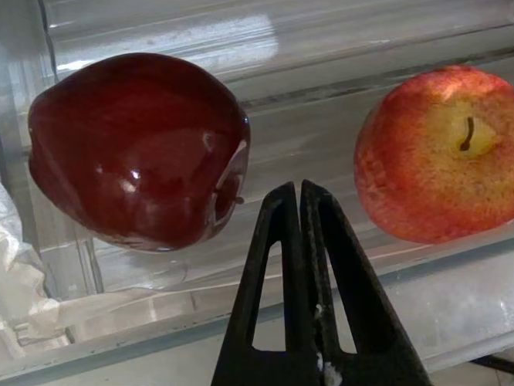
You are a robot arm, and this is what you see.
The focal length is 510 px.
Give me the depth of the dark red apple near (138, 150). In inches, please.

About 7.0 in.

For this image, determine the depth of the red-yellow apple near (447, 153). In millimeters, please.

About 189 mm.

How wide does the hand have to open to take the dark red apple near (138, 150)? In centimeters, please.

About 8.5 cm.

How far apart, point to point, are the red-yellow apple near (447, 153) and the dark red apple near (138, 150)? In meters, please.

About 0.114 m.

